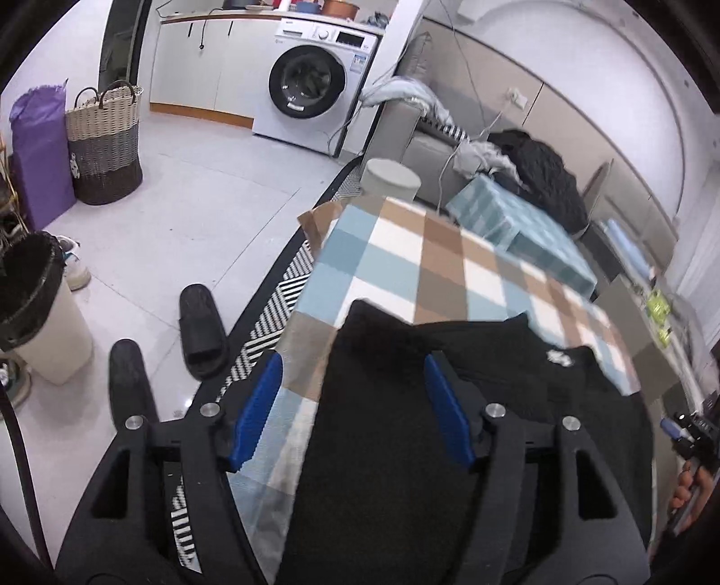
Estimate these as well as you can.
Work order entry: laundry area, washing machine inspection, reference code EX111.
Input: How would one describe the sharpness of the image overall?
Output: Slightly soft and grainy
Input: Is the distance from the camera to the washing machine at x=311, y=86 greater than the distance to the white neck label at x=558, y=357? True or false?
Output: true
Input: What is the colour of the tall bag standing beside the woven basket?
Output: Purple
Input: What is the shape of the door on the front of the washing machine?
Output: Round
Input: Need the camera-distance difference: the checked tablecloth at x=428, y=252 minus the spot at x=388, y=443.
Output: about 0.20 metres
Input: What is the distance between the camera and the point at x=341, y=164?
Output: about 1.89 metres
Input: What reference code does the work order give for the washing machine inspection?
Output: The reference code is EX111.
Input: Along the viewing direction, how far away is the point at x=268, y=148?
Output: about 1.76 metres
